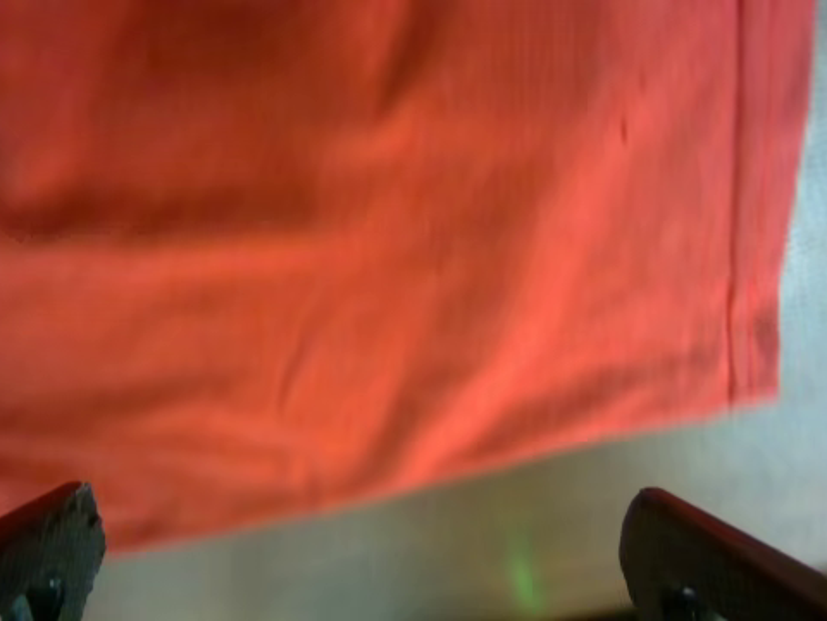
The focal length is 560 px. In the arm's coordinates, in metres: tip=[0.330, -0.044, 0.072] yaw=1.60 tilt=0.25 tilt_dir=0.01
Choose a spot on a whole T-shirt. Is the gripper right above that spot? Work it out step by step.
Whole T-shirt: at (273, 259)
Where the gripper would land: (364, 254)
Error right in the image: about -0.026 m
Error up in the image: about -0.001 m
Image right, in the arm's axes = (cos(yaw), sin(yaw)) = (cos(1.60), sin(1.60)) = (-0.029, 1.000)
Image up, in the arm's axes = (-sin(yaw), cos(yaw)) = (-1.000, -0.029)
Move = error right * image right + error up * image up = -0.026 * (-0.029, 1.000) + (-0.001) * (-1.000, -0.029) = (0.002, -0.026) m
Target = tip + move = (0.330, -0.044) + (0.002, -0.026) = (0.332, -0.070) m
Length of the move = sqrt(0.002^2 + (-0.026)^2) = 0.026 m
Lined up (within 0.02 m)? 0.026 >= 0.02, so no
